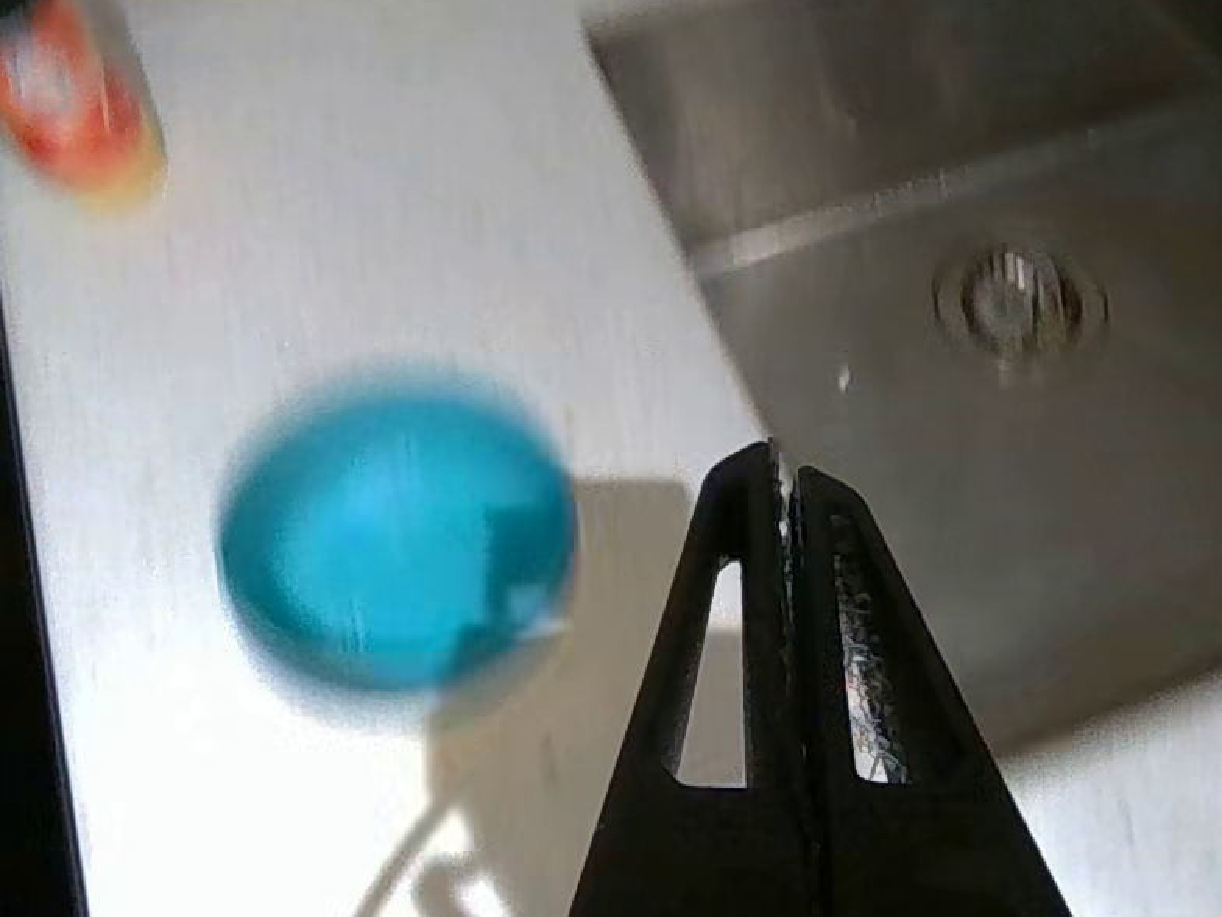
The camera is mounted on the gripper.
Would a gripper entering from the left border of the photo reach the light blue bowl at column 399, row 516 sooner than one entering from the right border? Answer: yes
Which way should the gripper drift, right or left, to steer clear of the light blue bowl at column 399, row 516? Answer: right
